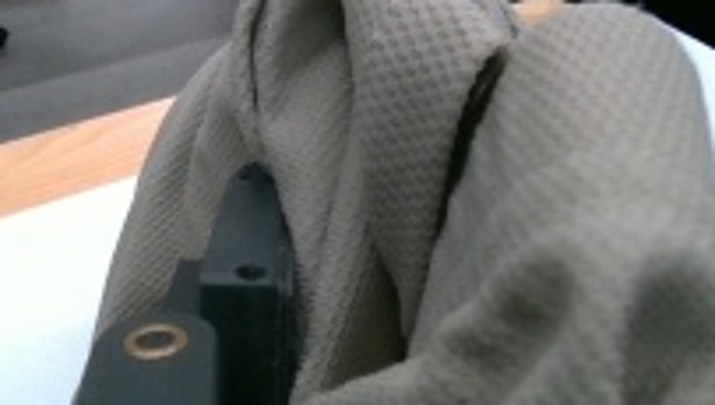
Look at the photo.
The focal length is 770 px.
> Compared with the cloth at x=484, y=248, is the point at x=315, y=241 farther from the camera?
(1) Yes (2) No
(1)
> What is the distance between the camera and the point at x=442, y=364?
(1) 2.6 inches (2) 3.8 inches
(1)
> For the log: distance between the cloth at x=484, y=248 and the point at x=272, y=51?
(1) 1.7 inches (2) 0.9 inches
(1)
> Can you tell if the point at x=361, y=237 is more than 2 inches away from the camera?
(1) Yes (2) No
(1)
> distance camera the point at x=512, y=82
(1) 2.8 inches (2) 5.3 inches (3) 1.5 inches
(1)
> Depth check: which is nearer the camera, the point at x=61, y=149 or the point at x=272, y=51?
(1) the point at x=272, y=51 (2) the point at x=61, y=149
(1)
